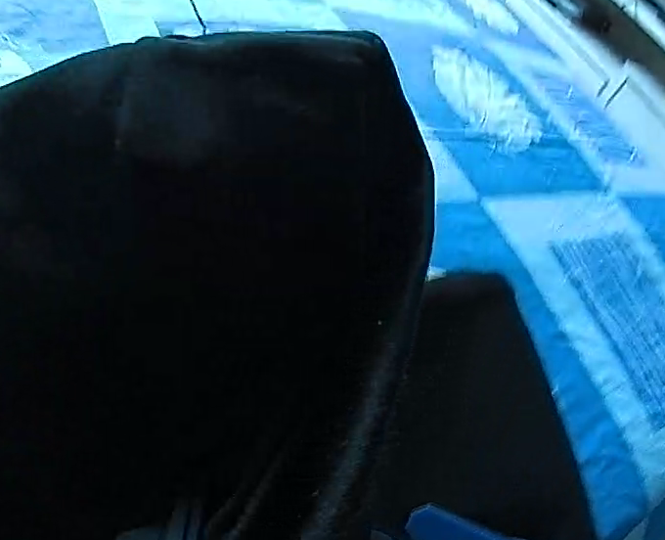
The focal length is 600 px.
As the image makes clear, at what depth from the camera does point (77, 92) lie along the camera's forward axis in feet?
0.364

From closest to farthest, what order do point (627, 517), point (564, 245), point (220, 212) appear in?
point (220, 212), point (627, 517), point (564, 245)

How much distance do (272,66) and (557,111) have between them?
0.605 m

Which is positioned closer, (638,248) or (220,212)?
(220,212)

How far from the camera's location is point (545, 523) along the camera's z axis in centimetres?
24.7

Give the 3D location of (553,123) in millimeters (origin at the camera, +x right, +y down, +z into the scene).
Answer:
(237, -158, 599)

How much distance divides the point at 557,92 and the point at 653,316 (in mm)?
338

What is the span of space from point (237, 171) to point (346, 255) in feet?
0.079

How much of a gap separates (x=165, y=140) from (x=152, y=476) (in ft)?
0.208

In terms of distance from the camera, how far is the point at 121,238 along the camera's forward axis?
4.10 inches

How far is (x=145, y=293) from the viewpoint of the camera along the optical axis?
105 millimetres

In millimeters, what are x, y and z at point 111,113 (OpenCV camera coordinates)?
(-41, -31, 108)

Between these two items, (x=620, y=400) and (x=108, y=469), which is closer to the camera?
(x=108, y=469)

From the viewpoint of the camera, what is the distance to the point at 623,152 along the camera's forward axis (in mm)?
667

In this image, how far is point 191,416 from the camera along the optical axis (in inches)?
4.21

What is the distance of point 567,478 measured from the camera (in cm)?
26.2

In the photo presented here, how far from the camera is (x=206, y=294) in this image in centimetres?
10.5

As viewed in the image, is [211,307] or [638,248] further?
[638,248]

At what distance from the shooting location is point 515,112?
0.566 meters

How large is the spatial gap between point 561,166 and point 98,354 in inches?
20.30

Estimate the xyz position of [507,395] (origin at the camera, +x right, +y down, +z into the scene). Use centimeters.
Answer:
(8.2, 5.6, 26.6)

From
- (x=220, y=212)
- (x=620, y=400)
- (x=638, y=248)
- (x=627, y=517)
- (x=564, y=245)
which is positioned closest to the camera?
(x=220, y=212)

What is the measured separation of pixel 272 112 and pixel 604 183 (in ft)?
1.809
